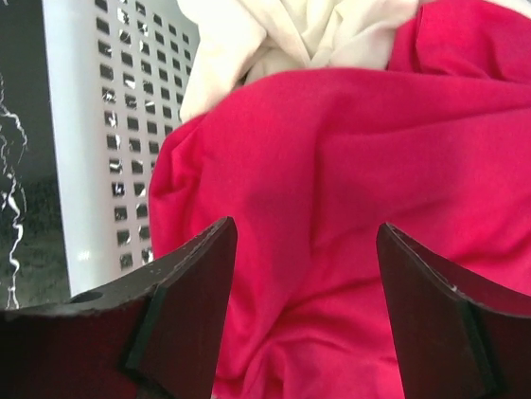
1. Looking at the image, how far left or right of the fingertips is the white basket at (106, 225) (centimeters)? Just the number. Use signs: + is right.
-7.9
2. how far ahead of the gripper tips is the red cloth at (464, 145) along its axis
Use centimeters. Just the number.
3.0
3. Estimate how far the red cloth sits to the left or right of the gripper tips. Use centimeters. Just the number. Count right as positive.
+6.8
